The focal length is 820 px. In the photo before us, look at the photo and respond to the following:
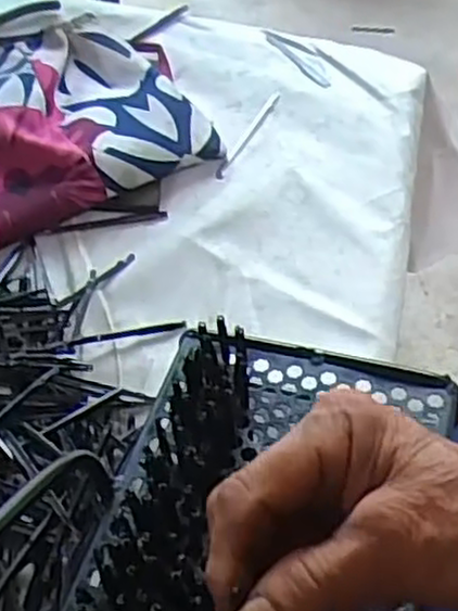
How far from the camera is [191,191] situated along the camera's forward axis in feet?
2.062

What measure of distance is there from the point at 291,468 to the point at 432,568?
0.051m

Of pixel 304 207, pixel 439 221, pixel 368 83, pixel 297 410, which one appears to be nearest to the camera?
pixel 297 410

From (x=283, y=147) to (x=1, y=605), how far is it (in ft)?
1.328

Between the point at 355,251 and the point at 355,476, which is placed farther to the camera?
the point at 355,251

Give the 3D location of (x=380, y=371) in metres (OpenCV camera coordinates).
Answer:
(0.076, 0.033, 0.411)

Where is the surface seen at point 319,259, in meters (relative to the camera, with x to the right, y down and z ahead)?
(0.064, -0.032, 0.580)

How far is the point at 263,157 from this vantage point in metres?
0.651

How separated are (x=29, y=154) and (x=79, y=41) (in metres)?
0.168

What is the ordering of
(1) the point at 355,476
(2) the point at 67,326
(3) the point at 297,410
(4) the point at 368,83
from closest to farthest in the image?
(1) the point at 355,476 → (3) the point at 297,410 → (2) the point at 67,326 → (4) the point at 368,83

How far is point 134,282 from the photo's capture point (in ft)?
1.864

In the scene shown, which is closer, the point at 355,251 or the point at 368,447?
the point at 368,447

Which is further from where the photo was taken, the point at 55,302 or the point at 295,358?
the point at 55,302

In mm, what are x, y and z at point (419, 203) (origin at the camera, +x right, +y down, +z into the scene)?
(188, -100, 816)

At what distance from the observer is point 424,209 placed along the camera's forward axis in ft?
2.705

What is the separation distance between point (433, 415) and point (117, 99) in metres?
0.398

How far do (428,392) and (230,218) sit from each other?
24.7cm

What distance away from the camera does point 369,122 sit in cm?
67.8

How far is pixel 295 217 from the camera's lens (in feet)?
1.995

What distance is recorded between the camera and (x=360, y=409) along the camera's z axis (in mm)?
264

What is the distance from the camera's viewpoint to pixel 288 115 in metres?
0.690

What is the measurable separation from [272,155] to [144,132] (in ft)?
0.333

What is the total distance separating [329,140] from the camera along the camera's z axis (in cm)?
66.3
